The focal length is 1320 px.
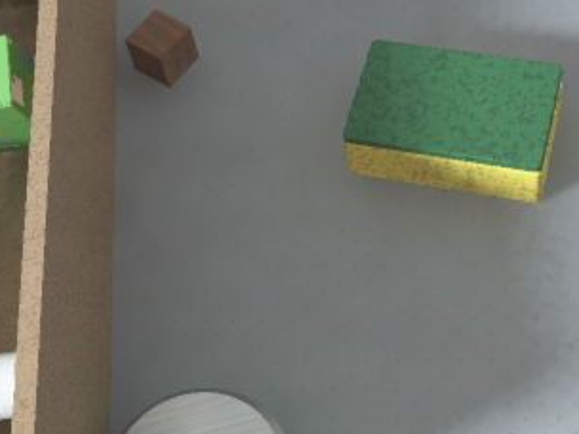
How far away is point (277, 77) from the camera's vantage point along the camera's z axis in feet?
2.45

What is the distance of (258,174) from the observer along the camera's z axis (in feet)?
2.34

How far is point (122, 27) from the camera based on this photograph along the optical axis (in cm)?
78.3

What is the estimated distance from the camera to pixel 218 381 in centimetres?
64.9
